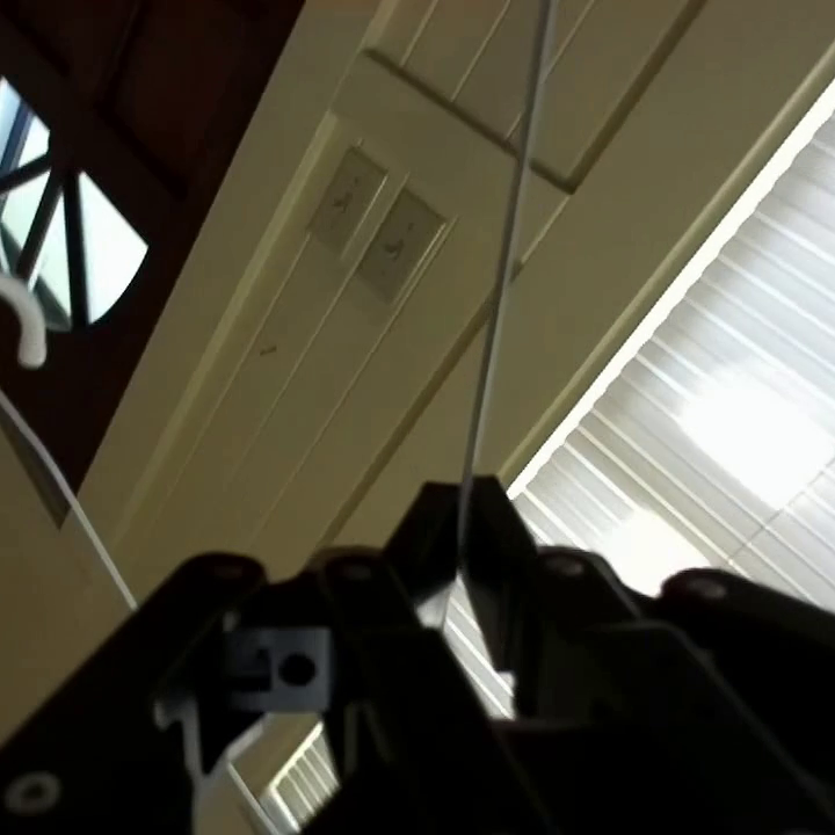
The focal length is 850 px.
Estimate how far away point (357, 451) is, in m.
0.997
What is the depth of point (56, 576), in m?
1.454
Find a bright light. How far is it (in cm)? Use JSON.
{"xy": [742, 421], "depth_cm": 71.2}
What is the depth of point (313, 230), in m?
1.036
